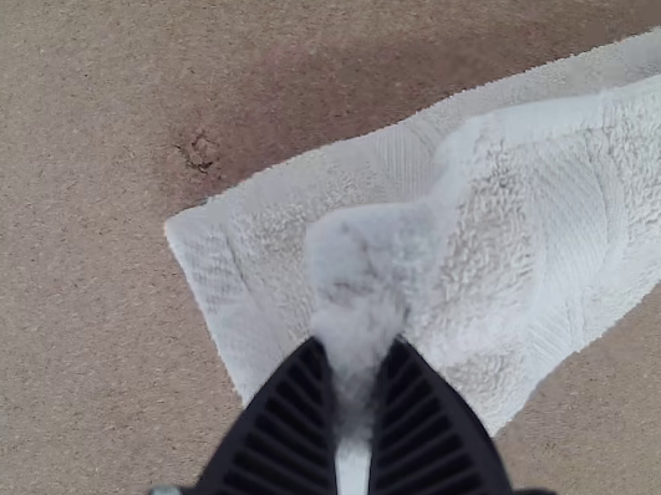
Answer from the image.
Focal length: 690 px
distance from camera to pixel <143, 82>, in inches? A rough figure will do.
9in

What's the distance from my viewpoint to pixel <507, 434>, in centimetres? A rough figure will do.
24cm

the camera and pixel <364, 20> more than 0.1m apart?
yes

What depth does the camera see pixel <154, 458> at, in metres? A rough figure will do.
0.23m

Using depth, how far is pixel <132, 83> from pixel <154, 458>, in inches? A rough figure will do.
5in

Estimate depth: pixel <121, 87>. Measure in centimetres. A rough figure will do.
24cm

